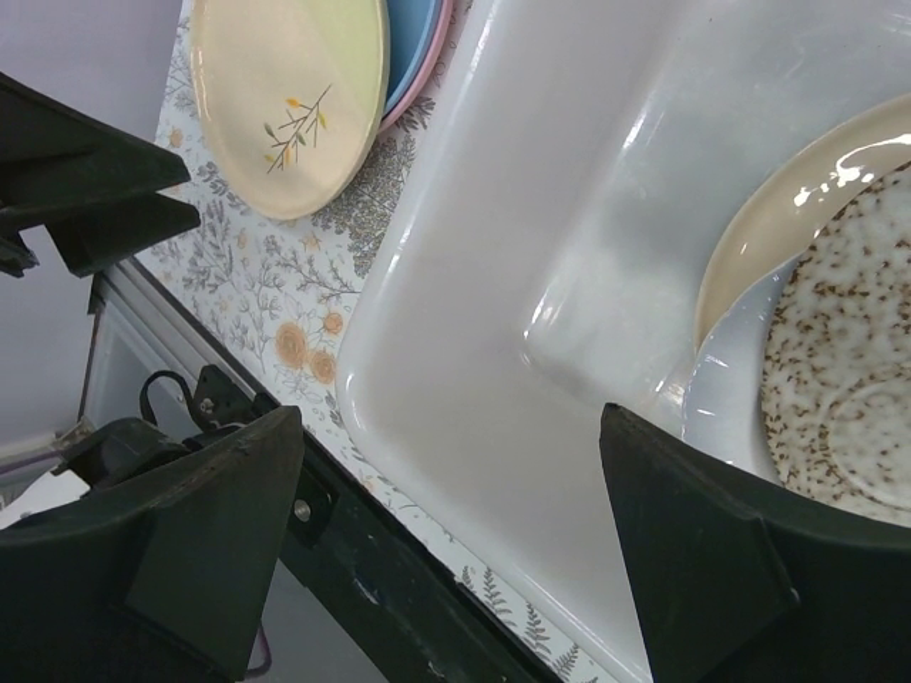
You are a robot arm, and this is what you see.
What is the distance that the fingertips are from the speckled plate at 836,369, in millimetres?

175 millimetres

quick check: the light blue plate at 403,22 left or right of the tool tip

left

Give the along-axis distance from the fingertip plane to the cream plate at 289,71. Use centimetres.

30.5 centimetres

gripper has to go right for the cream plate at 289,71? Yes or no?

no

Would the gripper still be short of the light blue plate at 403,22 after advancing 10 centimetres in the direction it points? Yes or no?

yes

